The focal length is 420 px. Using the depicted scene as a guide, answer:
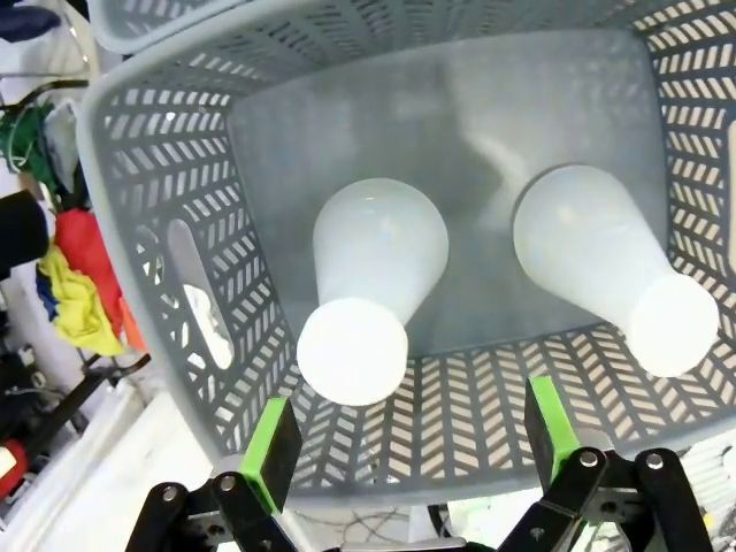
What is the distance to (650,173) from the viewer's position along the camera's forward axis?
0.228m

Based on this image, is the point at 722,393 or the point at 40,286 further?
the point at 40,286

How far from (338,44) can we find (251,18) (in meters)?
0.070

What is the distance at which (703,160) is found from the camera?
18.0 centimetres

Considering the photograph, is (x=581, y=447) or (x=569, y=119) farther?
(x=569, y=119)

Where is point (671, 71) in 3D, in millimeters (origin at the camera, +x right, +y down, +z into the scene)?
(182, -128, 183)

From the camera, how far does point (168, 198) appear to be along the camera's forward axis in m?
0.191

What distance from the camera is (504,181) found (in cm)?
24.4

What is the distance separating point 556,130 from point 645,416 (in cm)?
17.5

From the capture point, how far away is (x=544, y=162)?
0.236m

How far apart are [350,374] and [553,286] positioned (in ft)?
0.460

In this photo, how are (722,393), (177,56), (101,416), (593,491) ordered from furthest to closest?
(101,416) → (722,393) → (177,56) → (593,491)

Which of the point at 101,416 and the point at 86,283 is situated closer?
the point at 86,283

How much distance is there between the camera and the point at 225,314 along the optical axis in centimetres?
22.8

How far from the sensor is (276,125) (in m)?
0.248

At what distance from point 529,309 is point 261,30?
23.6 centimetres

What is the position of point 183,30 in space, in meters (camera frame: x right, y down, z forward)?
(-0.067, -0.090, 0.119)

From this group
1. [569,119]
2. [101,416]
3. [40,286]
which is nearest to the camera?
[569,119]

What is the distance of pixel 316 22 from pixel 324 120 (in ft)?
0.342

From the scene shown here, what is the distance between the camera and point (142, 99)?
0.519 feet

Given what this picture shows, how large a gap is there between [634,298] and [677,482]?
79mm

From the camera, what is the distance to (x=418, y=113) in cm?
23.5

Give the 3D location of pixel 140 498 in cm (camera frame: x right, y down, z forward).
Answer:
(-68.3, 64.1, 99.2)
